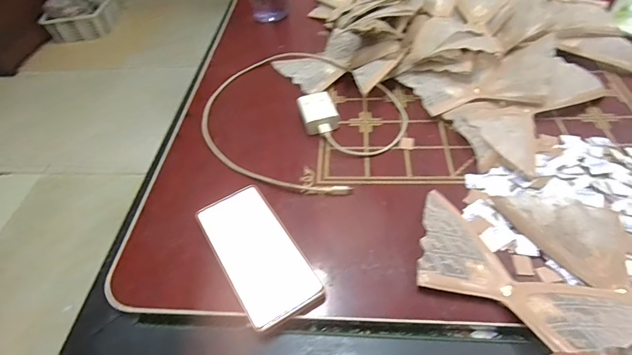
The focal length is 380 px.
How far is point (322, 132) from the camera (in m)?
0.551
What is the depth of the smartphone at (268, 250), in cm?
41.6
